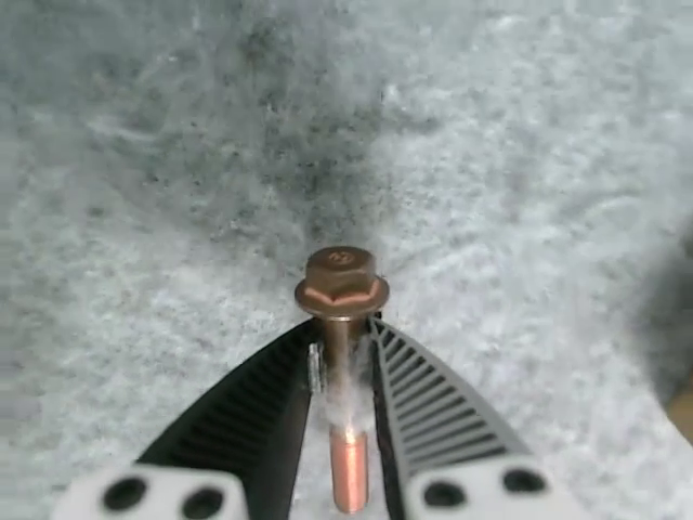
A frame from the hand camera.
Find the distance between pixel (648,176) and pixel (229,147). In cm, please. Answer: The straight-line distance between pixel (648,176) and pixel (229,147) is 10.4 centimetres.
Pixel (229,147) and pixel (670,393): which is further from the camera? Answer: When pixel (229,147) and pixel (670,393) are compared by camera distance, the farther is pixel (670,393).
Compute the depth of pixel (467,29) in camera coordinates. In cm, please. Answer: Relative to the camera, pixel (467,29) sits at a depth of 11.0 centimetres.
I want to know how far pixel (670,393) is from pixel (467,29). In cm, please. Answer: The distance separating pixel (670,393) and pixel (467,29) is roughly 12.1 centimetres.
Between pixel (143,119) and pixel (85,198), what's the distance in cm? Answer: Between pixel (143,119) and pixel (85,198), the distance is 2.6 centimetres.
